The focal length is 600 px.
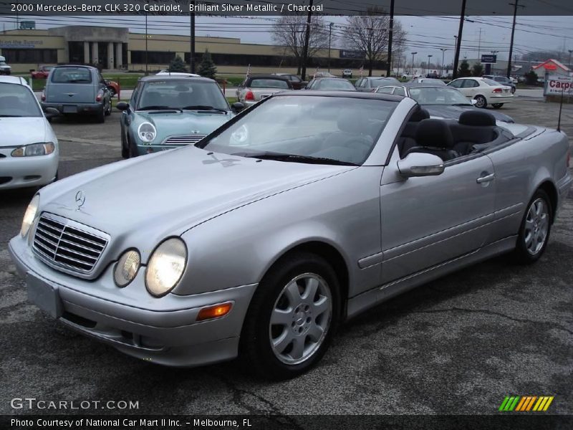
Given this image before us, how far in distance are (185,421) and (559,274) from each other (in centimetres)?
348

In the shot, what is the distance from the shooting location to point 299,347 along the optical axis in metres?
3.02

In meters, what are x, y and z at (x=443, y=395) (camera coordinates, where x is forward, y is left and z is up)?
(2.91, -0.76, -0.87)

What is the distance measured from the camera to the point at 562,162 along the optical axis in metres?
5.26

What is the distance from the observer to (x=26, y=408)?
2.73 meters

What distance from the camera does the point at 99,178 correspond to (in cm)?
357

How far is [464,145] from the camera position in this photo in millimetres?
4902

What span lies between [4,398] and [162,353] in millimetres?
814

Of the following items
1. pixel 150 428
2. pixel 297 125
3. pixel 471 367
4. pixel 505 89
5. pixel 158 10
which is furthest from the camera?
pixel 158 10

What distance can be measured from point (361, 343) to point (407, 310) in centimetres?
66

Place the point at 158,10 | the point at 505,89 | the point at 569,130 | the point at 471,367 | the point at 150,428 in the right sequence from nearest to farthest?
the point at 150,428, the point at 471,367, the point at 569,130, the point at 505,89, the point at 158,10

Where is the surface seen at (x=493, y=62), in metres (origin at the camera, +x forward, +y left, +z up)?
(63.91, -21.88, 16.11)

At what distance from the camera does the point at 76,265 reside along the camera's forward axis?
2.85m

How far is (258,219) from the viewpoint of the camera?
282 cm

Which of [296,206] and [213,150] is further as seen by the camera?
[213,150]

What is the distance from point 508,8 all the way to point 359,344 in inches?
2772

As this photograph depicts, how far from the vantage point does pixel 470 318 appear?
391 centimetres

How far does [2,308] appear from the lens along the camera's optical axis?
3855 mm

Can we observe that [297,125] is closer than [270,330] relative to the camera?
No

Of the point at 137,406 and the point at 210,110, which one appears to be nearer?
the point at 137,406

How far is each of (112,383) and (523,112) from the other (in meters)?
26.8

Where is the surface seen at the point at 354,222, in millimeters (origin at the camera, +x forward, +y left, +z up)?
(3211, -364, -40)

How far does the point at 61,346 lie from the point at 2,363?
32cm
